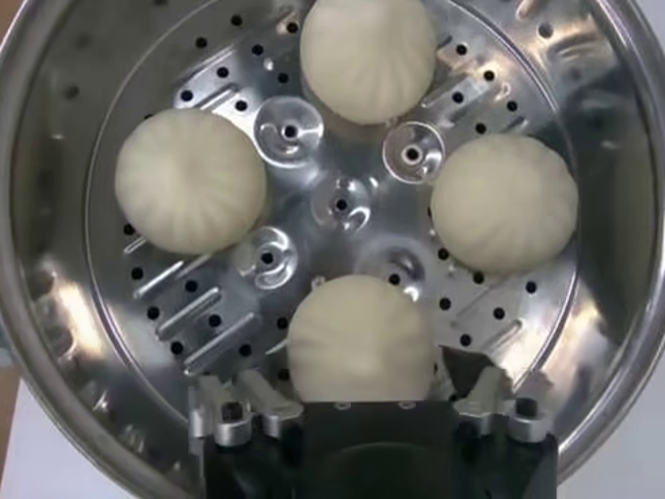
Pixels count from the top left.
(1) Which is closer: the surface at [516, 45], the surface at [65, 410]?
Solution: the surface at [65, 410]
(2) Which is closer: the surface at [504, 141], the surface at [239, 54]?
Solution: the surface at [504, 141]
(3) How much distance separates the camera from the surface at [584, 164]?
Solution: roughly 236 millimetres
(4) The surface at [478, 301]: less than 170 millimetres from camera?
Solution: no
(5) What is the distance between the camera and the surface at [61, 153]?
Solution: roughly 226 millimetres
